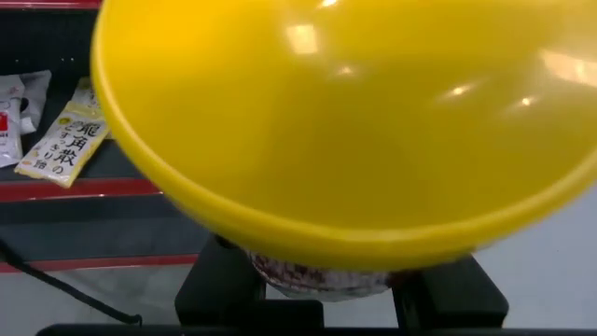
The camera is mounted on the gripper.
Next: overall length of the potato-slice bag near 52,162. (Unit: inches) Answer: Around 7.1 inches
